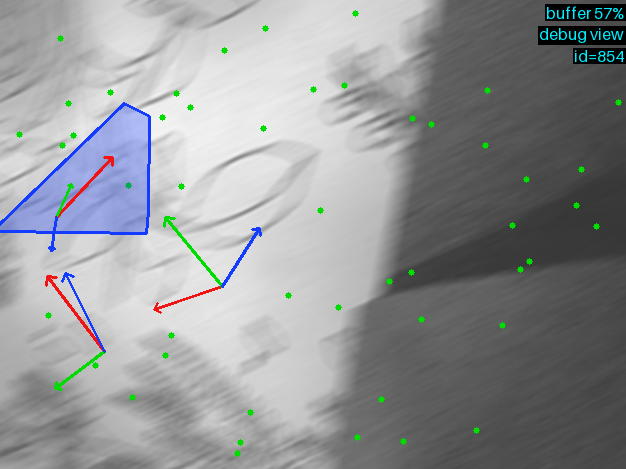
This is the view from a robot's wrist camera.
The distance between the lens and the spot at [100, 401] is 12.7 cm.
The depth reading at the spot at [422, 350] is 8.1 cm.
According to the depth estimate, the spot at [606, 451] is 6.9 cm from the camera.
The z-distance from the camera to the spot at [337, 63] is 8.4 cm.
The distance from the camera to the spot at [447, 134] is 7.7 cm.
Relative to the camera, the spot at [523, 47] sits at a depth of 7.0 cm.
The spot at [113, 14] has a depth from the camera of 10.5 cm.
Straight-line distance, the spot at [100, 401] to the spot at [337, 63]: 6.6 cm.
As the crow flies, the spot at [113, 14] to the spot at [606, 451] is 7.0 cm.
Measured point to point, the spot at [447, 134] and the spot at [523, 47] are 1.0 cm apart.
